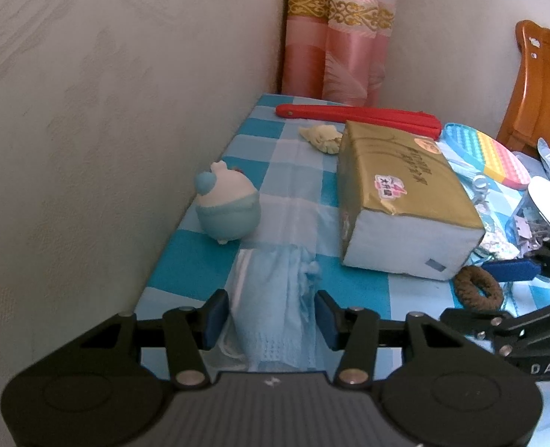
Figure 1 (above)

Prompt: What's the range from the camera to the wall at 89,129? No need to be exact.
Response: Approximately 0.10 m

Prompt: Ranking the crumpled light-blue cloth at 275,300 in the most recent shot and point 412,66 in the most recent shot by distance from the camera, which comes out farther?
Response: Point 412,66 in the most recent shot

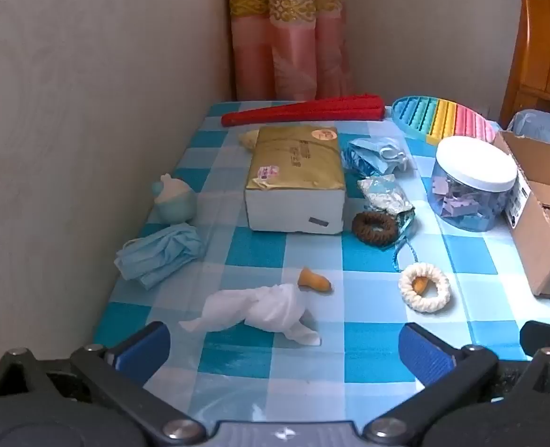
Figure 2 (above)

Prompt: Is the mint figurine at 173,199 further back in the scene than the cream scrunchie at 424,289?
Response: Yes

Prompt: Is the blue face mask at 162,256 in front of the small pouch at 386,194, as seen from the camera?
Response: Yes

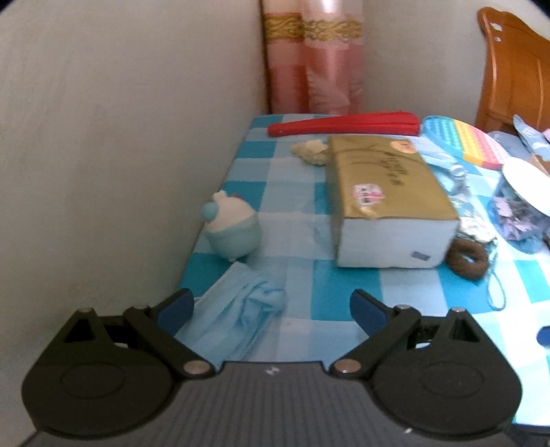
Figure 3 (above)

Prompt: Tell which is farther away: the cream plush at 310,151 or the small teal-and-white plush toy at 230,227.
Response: The cream plush

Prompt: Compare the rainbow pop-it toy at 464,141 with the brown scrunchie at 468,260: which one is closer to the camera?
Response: The brown scrunchie

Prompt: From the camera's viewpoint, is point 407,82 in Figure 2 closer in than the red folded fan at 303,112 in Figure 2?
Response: No

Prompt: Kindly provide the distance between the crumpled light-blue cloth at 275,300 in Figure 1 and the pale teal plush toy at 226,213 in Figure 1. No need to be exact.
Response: Approximately 0.08 m

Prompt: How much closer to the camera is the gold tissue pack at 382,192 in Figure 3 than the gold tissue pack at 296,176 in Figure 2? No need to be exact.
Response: 0.16 m

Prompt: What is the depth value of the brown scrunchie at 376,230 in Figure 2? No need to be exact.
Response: Approximately 0.36 m

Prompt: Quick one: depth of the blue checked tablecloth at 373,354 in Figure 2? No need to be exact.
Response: Approximately 0.25 m

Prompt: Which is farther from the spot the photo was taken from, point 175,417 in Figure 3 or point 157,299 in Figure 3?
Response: Point 157,299 in Figure 3

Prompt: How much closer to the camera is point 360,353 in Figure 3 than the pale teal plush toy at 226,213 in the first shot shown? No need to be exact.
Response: 0.11 m

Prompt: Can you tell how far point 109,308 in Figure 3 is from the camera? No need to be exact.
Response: Approximately 0.12 m

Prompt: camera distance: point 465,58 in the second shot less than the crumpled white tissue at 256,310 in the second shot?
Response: No

